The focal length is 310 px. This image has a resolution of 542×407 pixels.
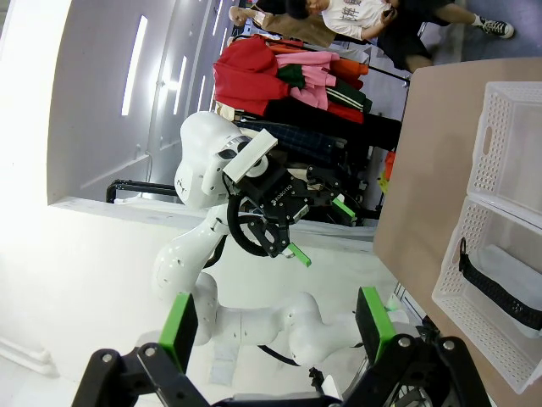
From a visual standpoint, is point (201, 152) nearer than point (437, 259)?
Yes

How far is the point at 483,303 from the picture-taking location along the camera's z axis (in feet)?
1.505

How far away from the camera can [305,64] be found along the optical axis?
62.57 inches

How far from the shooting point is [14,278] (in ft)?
5.779

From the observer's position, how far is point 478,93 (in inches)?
20.72

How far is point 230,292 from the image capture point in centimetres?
191.8

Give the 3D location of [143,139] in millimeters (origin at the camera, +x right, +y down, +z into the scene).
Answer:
(-1622, -869, 3514)

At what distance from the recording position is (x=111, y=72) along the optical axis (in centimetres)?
223.8

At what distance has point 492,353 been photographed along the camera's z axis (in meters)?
0.362

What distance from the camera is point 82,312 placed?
1892 mm

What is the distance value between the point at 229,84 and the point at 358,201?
1.854 m

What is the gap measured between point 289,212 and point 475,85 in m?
0.511

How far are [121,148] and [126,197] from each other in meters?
1.008

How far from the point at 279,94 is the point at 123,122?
1973 millimetres

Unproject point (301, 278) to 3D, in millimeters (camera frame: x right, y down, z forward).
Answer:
(172, 443, 1943)

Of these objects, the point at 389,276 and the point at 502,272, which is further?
the point at 389,276

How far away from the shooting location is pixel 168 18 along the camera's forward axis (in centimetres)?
321.0

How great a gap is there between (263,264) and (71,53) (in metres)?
1.926

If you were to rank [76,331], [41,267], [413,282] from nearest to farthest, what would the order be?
[413,282]
[41,267]
[76,331]

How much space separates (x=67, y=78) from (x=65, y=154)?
0.545m

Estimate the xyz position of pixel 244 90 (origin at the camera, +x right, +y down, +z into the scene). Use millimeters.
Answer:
(-171, -680, 1660)

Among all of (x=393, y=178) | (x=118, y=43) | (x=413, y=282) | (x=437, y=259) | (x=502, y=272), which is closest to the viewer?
(x=502, y=272)

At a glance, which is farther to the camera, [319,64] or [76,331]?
[76,331]
